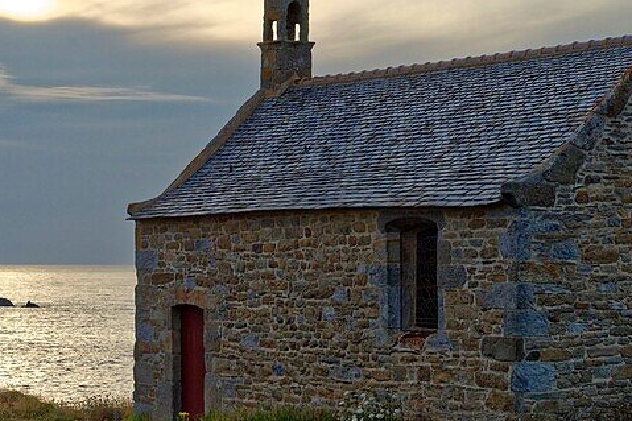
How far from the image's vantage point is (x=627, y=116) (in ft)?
57.9

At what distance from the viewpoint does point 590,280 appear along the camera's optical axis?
17061mm

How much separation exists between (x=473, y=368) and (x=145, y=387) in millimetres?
6945

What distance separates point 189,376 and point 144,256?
230cm

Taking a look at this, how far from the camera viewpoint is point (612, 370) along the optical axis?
56.3 feet

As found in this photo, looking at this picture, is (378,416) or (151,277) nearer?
(378,416)

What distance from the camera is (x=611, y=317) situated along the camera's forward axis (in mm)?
17235

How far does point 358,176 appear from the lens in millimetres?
19224

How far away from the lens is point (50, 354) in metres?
67.6

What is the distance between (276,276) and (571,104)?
5154 millimetres

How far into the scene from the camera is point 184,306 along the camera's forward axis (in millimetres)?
21196

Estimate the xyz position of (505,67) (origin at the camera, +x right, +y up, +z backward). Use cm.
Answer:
(313, 235, -2080)

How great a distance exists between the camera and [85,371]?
5590cm

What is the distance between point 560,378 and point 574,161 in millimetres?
2889

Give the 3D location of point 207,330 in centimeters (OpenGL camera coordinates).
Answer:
(-176, -196, -2037)

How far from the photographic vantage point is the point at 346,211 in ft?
60.7

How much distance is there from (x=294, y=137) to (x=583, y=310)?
6.95 metres

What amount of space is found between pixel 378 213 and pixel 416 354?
82.0 inches

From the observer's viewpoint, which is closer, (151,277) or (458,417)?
(458,417)

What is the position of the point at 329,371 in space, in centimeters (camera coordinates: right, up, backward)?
(19, -238, -1858)
